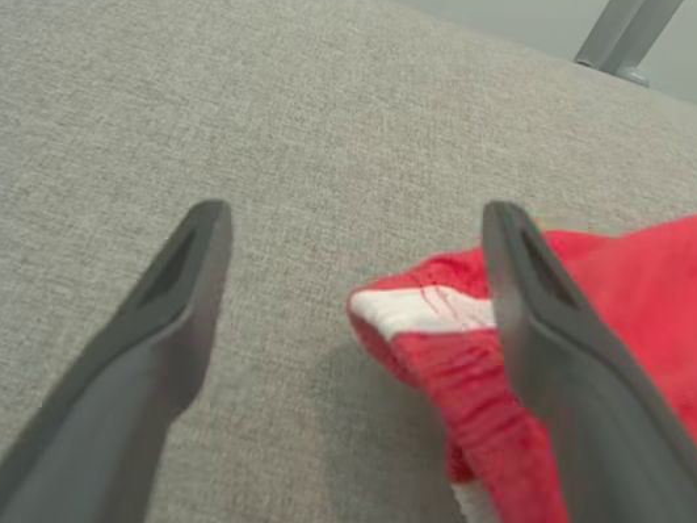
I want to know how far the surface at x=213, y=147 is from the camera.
approximately 7.7 inches

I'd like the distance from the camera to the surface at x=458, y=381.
approximately 5.0 inches

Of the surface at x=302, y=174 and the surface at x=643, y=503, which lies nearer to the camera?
the surface at x=643, y=503

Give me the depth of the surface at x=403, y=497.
approximately 5.7 inches

